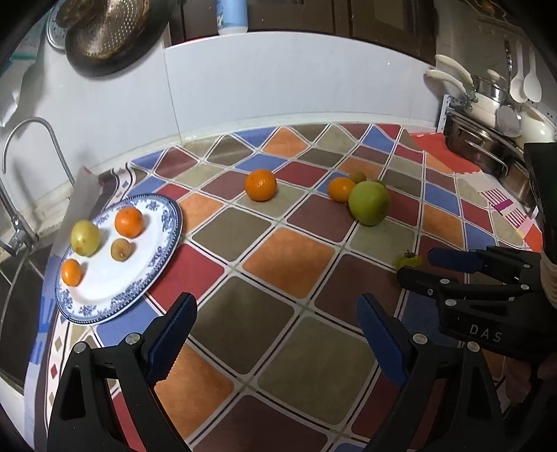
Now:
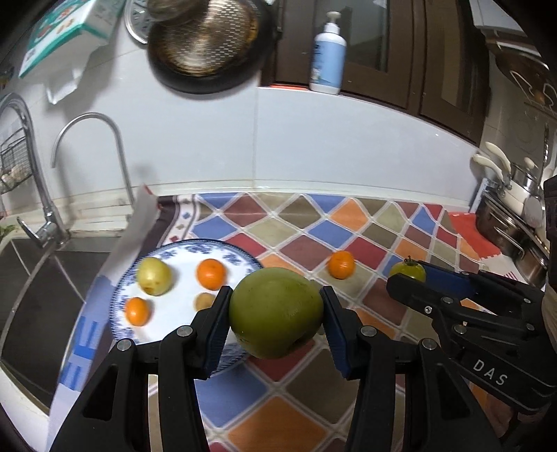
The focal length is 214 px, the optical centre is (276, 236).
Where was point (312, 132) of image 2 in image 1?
[225, 72]
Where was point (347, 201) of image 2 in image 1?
[279, 130]
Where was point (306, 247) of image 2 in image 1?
[233, 180]
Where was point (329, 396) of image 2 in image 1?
[238, 336]
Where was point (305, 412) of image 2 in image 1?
[207, 357]
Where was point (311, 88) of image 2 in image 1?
[219, 34]
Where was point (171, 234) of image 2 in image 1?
[110, 203]
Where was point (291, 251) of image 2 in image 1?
[215, 188]
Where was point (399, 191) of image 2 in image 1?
[341, 113]
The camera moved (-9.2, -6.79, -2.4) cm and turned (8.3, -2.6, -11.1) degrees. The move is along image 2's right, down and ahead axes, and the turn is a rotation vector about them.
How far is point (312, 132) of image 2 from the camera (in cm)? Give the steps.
Same point in image 1: (225, 72)
Lens distortion: too large to triangulate
Depth ~ 36.7 cm
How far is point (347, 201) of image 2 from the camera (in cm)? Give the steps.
Same point in image 1: (279, 130)
Lens distortion: too large to triangulate
Depth ~ 42.7 cm
